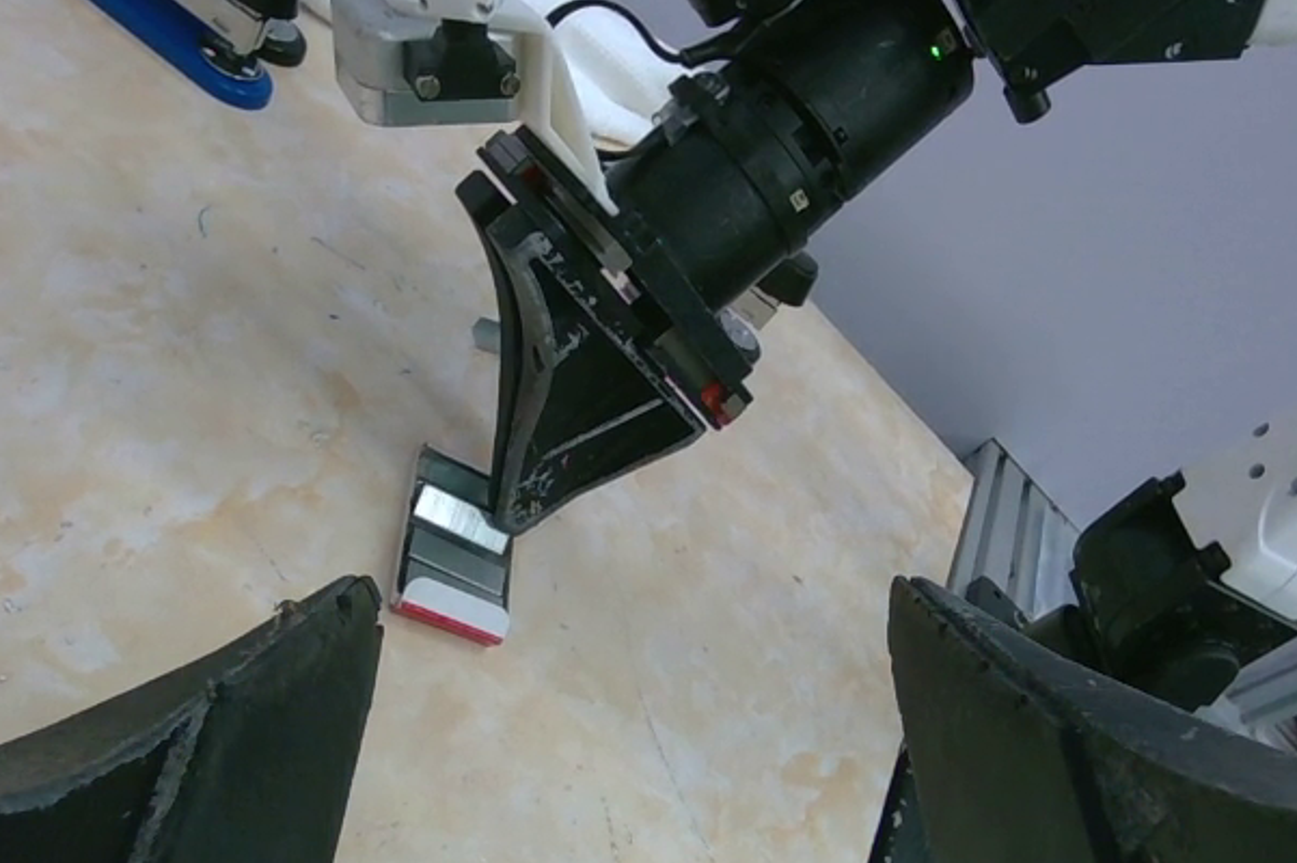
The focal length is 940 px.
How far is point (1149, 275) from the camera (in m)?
0.671
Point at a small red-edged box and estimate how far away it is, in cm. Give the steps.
Position in the image: (452, 544)
Edge pixels: (404, 536), (510, 556)
Apparent size = √((510 − 404)² + (556 − 536)²) = 108 px
Actual size ≈ 3.9 cm
Distance = focal length × actual size ÷ apparent size = 940 × 3.9 ÷ 108 = 33.9 cm
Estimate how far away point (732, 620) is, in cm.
41.3
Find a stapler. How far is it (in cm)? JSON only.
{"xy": [212, 9], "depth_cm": 38.1}
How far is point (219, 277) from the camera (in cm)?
33.8
